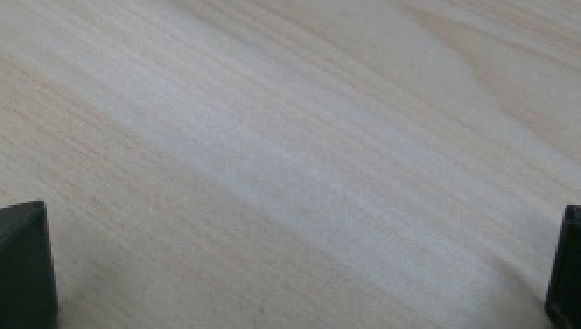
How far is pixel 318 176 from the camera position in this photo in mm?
111

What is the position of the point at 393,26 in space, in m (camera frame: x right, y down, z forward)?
(0.026, -0.035, 0.133)

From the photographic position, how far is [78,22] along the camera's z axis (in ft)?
0.421

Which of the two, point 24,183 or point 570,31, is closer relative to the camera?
point 24,183

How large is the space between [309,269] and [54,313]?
0.161ft

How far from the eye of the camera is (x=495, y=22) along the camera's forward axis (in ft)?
0.446

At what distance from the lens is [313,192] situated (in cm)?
10.9

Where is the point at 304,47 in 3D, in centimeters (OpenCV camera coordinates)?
(0.3, -2.9, 12.8)

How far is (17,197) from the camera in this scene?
10.4cm

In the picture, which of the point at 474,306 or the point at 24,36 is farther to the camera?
the point at 24,36

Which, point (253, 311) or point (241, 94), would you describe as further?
point (241, 94)

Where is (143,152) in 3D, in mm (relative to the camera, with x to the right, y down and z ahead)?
(-33, -3, 111)

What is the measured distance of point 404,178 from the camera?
4.40 inches

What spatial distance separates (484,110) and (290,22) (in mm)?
52

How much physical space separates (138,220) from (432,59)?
0.263ft

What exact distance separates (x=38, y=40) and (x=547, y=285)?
0.422 feet

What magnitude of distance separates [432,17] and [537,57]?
2.7 centimetres

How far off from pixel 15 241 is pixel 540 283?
95 millimetres

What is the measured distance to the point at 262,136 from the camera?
0.115 meters

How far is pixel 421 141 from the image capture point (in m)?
0.117

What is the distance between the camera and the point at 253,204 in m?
0.106
